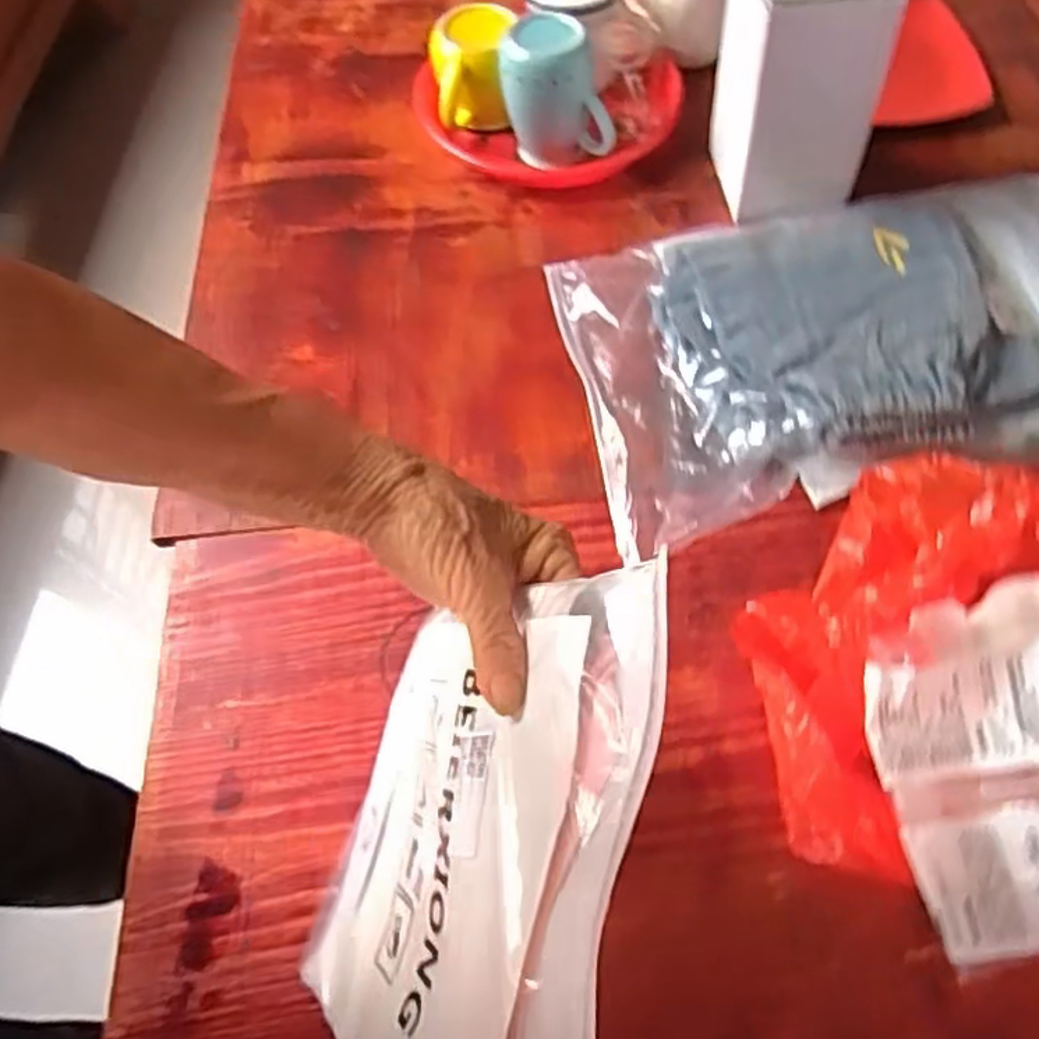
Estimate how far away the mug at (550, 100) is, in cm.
77.6
